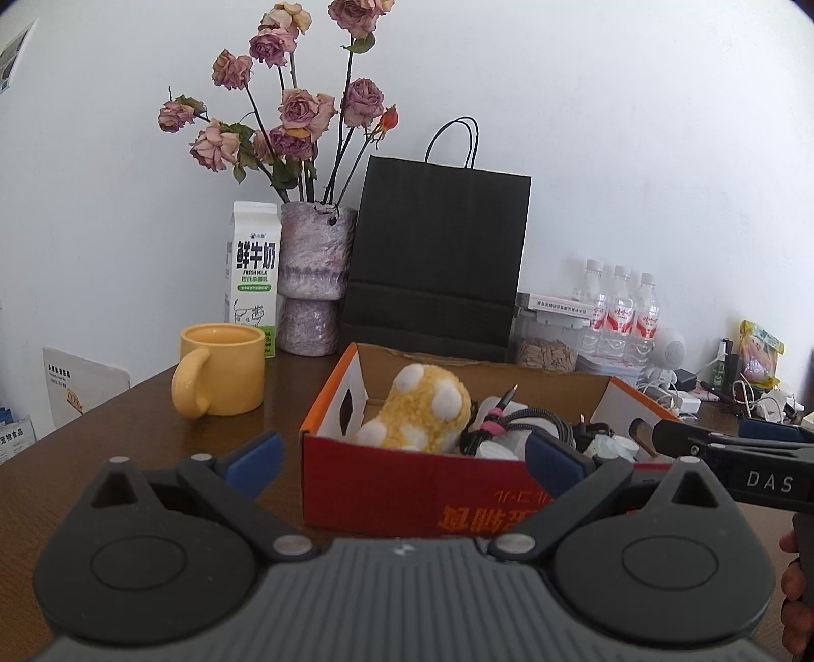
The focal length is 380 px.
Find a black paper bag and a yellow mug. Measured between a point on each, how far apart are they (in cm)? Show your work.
Black paper bag: pixel (432, 264), depth ≈ 56.1 cm
Yellow mug: pixel (221, 369), depth ≈ 34.1 cm
Gap in the image plane ≈ 26.2 cm
Depth gap = 56.1 − 34.1 = 22.0 cm
Distance = √(gap in the image plane² + depth gap²) = √(26.2² + 22.0²) = 34.2 cm
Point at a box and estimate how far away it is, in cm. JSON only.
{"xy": [447, 489], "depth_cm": 21.3}
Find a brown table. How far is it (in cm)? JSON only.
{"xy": [127, 442], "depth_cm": 26.5}
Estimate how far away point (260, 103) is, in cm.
61.3
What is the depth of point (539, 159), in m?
0.615
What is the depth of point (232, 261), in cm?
49.6
